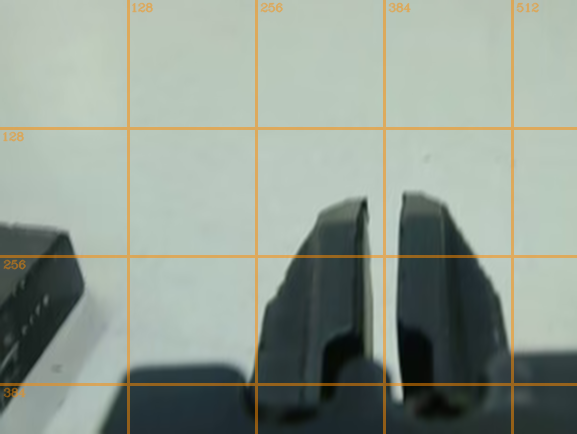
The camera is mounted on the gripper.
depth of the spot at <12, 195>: 26.9 cm
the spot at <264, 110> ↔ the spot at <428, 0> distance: 27.3 cm
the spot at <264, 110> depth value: 33.5 cm
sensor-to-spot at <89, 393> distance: 17.5 cm
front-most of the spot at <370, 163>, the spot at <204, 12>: The spot at <370, 163>
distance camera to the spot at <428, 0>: 51.8 cm
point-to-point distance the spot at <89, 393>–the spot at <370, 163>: 16.5 cm
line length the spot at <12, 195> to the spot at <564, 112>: 29.7 cm
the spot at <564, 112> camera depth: 32.1 cm
